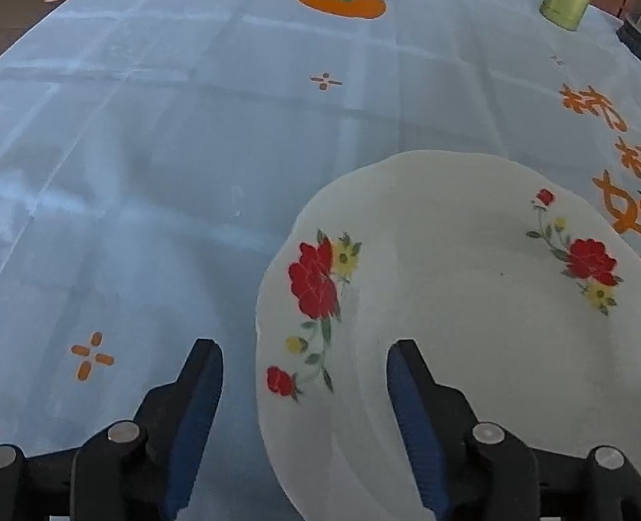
(1) How far is the point at (283,117) from where the picture was taken? No need to be exact. Say it as you would aloud.
Solution: two hundred forty millimetres
(2) How far is the point at (493,146) from where the picture was taken? No need to be exact. Say it as you would aloud.
Solution: two hundred fifty-three millimetres
(3) How far is the point at (587,306) from where the picture was taken? No need to be exact. Say it as you would aloud.
Solution: one hundred sixty-four millimetres
(4) How far is the point at (161,311) from where the picture was taken? No need to be exact. Say it as you would aloud.
Solution: one hundred sixty-five millimetres
(5) How far is the point at (492,12) from where the picture was taken? No need to be exact. Say it as you would aloud.
Solution: four hundred five millimetres
(6) How far is the point at (548,136) from where the picture was taken? No need to be exact. Say it as you would aloud.
Solution: two hundred seventy-two millimetres
(7) What is the direct line distance between the point at (493,146) and the point at (587,306)? No need to be exact. Say it as you would aloud.
Solution: one hundred twenty-nine millimetres
(8) How far does the camera sit from the point at (597,385)? No need to be exact. Say it as you would aloud.
Solution: one hundred fifty millimetres
